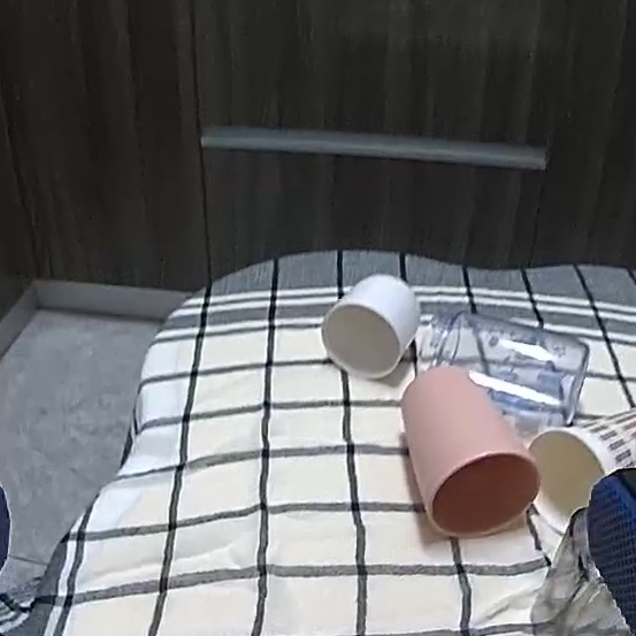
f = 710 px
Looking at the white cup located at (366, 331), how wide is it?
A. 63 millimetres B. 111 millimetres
A
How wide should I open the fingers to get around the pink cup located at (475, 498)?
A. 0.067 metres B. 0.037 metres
A
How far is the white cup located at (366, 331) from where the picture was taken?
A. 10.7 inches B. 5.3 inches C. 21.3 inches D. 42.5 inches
C
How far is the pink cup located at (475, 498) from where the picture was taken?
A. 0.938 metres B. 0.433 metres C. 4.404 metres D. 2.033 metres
B
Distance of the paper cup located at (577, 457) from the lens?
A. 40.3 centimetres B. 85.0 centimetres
A
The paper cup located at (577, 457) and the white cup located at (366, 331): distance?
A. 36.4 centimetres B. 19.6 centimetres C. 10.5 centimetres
B
